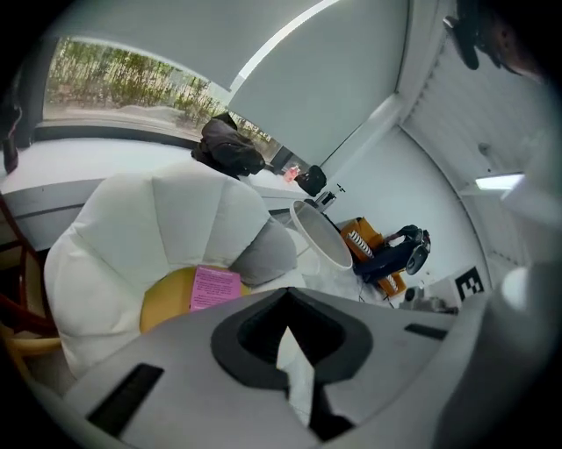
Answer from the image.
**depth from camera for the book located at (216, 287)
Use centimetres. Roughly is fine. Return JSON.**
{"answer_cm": 39}

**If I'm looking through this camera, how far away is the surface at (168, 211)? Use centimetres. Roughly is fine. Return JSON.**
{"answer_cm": 33}

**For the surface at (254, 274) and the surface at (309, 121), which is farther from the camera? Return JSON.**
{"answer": "surface at (309, 121)"}

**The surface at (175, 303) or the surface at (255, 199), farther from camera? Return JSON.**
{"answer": "surface at (255, 199)"}

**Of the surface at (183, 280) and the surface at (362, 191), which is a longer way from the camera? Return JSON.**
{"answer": "surface at (362, 191)"}

